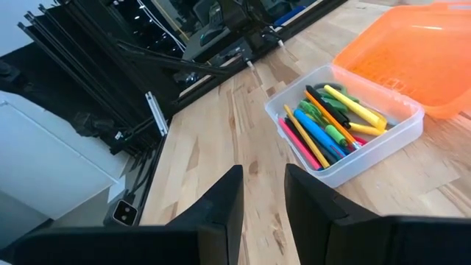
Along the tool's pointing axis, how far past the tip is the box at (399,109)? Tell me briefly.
It's 6.5 inches.
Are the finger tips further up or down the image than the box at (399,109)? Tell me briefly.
In the image, the finger tips appear further down.
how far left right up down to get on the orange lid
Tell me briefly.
9.2 inches right and 1.7 inches up, roughly.
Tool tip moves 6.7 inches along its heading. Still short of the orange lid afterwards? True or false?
True
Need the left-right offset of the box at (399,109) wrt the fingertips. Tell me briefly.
Maybe 6.6 inches right.
